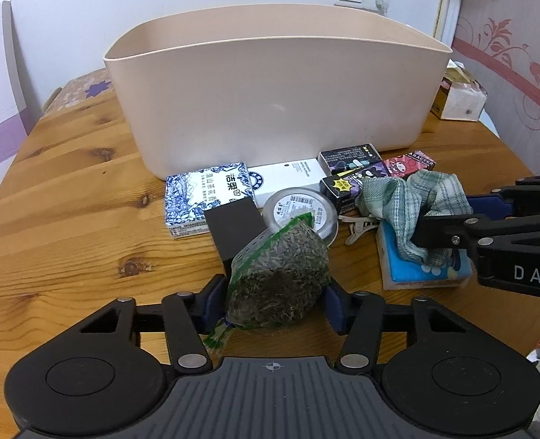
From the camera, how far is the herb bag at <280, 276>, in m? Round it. 0.12 metres
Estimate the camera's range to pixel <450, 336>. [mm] 62 millimetres
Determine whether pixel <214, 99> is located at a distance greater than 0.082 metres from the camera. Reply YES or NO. YES
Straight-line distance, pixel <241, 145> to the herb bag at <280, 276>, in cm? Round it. 11 centimetres
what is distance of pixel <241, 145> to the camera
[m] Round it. 0.20 metres
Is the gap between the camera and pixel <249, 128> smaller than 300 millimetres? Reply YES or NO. YES
